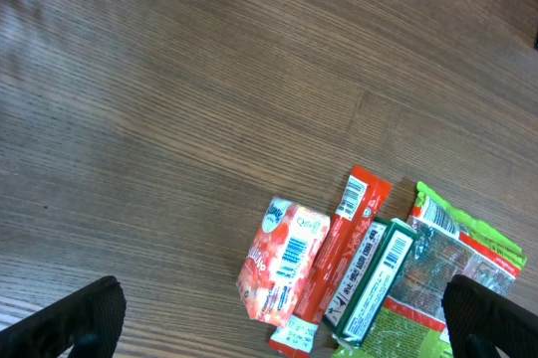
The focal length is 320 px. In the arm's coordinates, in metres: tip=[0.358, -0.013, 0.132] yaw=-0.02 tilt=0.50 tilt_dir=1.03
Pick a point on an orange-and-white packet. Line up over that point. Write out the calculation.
Orange-and-white packet: pixel (295, 227)
Going straight down, the gripper lands at: (231, 219)
Offset right in the image ~ 0.032 m
Offset up in the image ~ 0.003 m
Image right, in the arm's axes = (cos(yaw), sin(yaw)) = (cos(-0.02), sin(-0.02)) = (1.000, -0.020)
Image up, in the arm's axes = (-sin(yaw), cos(yaw)) = (0.020, 1.000)
Move = offset right * image right + offset up * image up = 0.032 * (1.000, -0.020) + 0.003 * (0.020, 1.000) = (0.032, 0.002) m
Goal = tip + move = (0.358, -0.013) + (0.032, 0.002) = (0.390, -0.011) m
Length of the move = sqrt(0.032**2 + 0.002**2) = 0.032 m
Lined up to begin with (within 0.02 m)? 0.032 >= 0.02, so no
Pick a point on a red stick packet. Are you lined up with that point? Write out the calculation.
Red stick packet: pixel (368, 189)
Going straight down, the gripper lands at: (231, 219)
Offset right in the image ~ 0.106 m
Offset up in the image ~ 0.022 m
Image right, in the arm's axes = (cos(yaw), sin(yaw)) = (cos(-0.02), sin(-0.02)) = (1.000, -0.020)
Image up, in the arm's axes = (-sin(yaw), cos(yaw)) = (0.020, 1.000)
Move = offset right * image right + offset up * image up = 0.106 * (1.000, -0.020) + 0.022 * (0.020, 1.000) = (0.106, 0.020) m
Goal = tip + move = (0.358, -0.013) + (0.106, 0.020) = (0.464, 0.007) m
Length of the move = sqrt(0.106**2 + 0.020**2) = 0.108 m
Lined up (within 0.02 m)? 0.108 >= 0.02, so no
